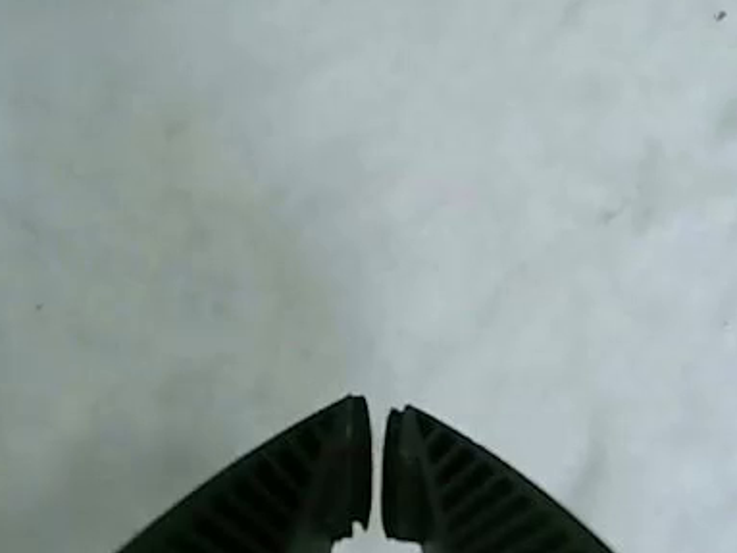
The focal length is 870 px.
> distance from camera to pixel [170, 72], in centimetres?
approximately 17.2 centimetres
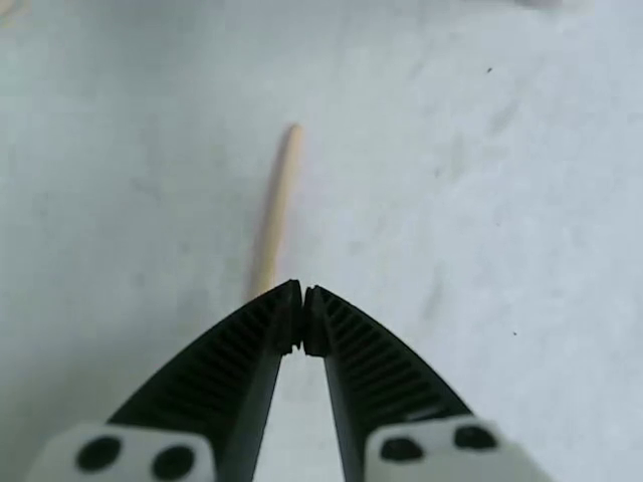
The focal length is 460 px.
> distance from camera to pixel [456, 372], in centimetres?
approximately 17.2 centimetres
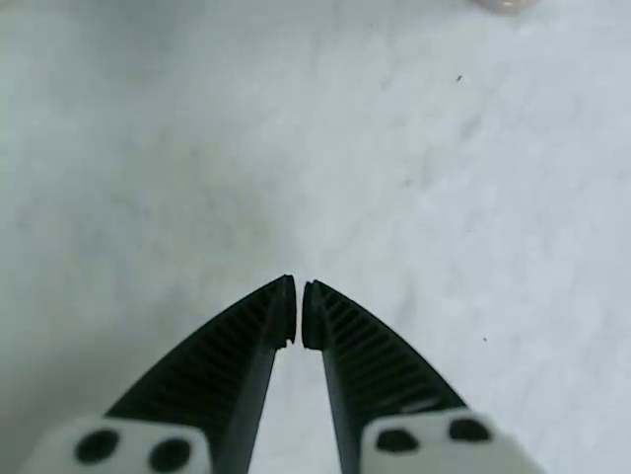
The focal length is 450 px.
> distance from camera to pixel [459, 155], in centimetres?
approximately 18.3 centimetres
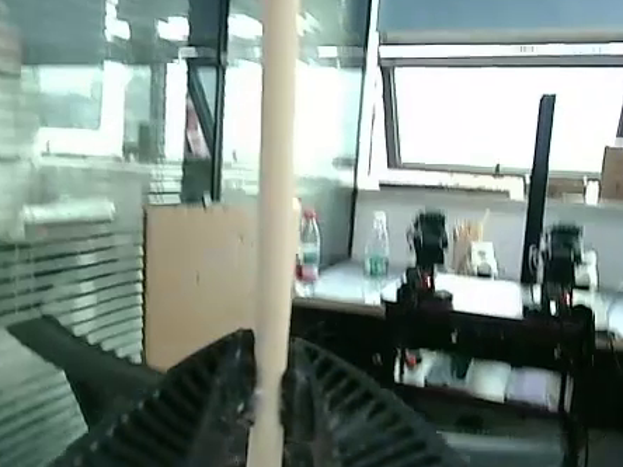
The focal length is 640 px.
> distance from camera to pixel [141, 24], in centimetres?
approximately 106.6 centimetres
